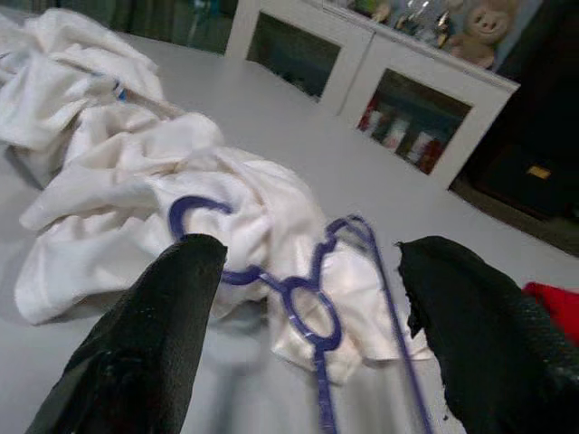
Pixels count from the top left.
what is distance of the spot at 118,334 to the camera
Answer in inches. 2.4 in.
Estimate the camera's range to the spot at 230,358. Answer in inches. 8.1 in.
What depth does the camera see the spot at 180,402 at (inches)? 2.9 in.
